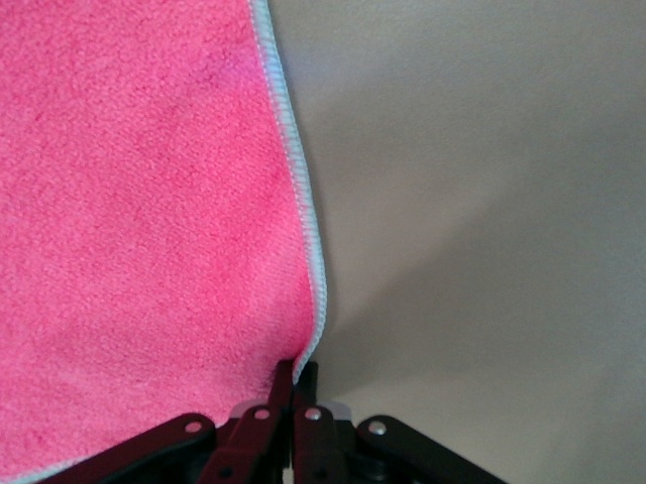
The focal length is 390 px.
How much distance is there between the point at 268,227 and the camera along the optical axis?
0.14 metres

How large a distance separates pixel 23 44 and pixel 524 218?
18.4 cm

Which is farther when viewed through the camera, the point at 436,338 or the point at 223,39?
the point at 436,338

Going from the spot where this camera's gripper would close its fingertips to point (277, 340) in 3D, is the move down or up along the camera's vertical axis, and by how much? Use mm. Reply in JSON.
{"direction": "up", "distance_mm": 22}

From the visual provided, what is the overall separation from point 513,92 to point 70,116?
0.506 ft

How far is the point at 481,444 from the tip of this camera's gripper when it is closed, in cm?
8.3

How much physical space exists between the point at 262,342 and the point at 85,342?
68 mm

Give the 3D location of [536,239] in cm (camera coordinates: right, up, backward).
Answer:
(8.1, 0.2, -15.0)

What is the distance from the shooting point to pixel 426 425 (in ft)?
0.54

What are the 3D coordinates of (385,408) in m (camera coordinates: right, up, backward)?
(0.025, -0.069, -0.161)

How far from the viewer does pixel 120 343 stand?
14.9 cm

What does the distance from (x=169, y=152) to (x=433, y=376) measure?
5.25 inches

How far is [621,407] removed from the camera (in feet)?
0.55

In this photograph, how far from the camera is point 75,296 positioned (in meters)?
0.14

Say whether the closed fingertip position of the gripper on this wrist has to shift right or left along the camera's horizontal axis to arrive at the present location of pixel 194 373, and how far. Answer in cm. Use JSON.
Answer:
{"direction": "left", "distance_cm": 4.1}

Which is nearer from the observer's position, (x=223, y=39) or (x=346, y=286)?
(x=223, y=39)

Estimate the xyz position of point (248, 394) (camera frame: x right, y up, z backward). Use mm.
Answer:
(-31, -61, -156)

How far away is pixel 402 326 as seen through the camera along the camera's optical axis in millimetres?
154

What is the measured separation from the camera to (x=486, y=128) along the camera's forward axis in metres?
0.14

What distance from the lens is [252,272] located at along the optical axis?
0.15 m

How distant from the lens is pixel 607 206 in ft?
0.49

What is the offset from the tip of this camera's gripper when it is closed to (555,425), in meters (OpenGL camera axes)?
(0.110, -0.019, -0.003)

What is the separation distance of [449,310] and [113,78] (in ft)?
0.48

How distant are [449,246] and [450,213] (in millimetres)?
13
